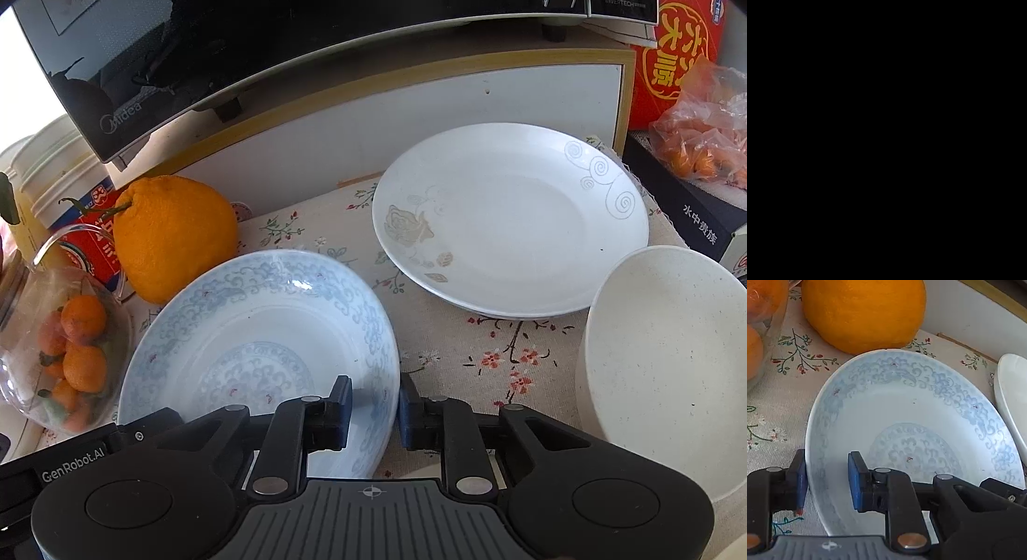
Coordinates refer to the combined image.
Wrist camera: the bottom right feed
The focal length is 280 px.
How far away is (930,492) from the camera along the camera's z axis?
0.100 metres

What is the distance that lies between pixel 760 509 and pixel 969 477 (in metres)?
0.186

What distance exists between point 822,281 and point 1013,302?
9.51 inches

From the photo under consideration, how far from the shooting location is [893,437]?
0.660 ft

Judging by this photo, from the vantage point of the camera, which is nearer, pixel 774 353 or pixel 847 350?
pixel 774 353

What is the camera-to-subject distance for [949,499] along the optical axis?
0.088 metres

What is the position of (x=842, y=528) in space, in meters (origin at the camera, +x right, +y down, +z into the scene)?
(-0.021, 0.055, 0.134)

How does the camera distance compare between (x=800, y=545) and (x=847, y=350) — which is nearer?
(x=800, y=545)

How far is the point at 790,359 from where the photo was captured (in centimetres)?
19.2

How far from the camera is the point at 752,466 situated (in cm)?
14.3

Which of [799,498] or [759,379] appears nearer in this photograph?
[799,498]

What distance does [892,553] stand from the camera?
61 mm

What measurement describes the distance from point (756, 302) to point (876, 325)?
8.6 cm

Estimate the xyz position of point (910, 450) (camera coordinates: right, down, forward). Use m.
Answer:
(0.017, 0.022, 0.204)

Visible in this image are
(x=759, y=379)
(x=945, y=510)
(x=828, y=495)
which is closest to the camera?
(x=945, y=510)

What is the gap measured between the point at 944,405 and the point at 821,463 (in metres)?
0.129

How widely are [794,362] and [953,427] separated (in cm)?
14.0

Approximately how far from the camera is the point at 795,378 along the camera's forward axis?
188 mm

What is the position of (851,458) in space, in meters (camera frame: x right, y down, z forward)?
(-0.017, 0.018, 0.135)

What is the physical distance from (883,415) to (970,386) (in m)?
0.086

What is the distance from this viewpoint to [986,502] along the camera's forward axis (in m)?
0.087

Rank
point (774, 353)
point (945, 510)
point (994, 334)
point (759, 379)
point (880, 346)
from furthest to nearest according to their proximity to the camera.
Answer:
1. point (994, 334)
2. point (880, 346)
3. point (774, 353)
4. point (759, 379)
5. point (945, 510)

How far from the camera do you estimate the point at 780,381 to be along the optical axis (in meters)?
0.180
